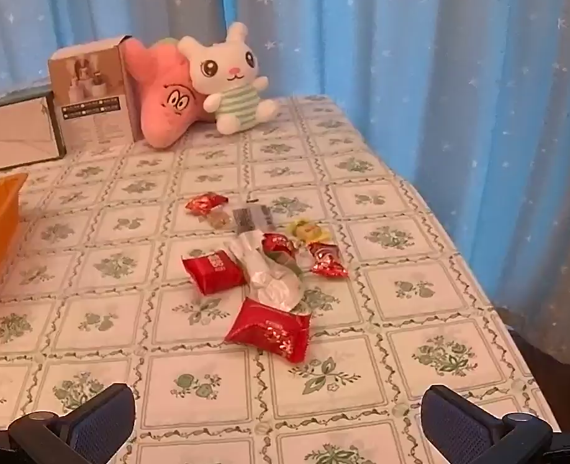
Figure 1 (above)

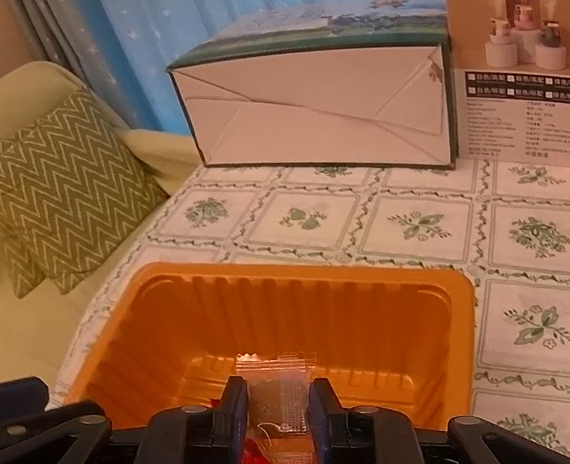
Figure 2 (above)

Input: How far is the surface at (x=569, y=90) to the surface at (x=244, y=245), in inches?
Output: 12.7 inches
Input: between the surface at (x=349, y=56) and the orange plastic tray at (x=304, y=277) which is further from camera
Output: The surface at (x=349, y=56)
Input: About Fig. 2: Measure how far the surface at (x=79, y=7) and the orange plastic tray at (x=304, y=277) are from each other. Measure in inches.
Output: 45.6 inches
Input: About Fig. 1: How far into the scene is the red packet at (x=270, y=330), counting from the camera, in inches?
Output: 14.4 inches
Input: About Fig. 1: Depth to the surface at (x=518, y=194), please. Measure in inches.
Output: 43.7 inches
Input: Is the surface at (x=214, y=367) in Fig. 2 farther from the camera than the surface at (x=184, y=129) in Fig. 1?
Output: No
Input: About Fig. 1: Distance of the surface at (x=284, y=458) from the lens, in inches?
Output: 11.6 inches
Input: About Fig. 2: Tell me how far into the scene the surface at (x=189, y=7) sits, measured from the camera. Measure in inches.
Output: 37.1 inches
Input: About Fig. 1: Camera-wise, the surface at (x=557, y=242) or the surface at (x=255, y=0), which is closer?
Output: The surface at (x=255, y=0)
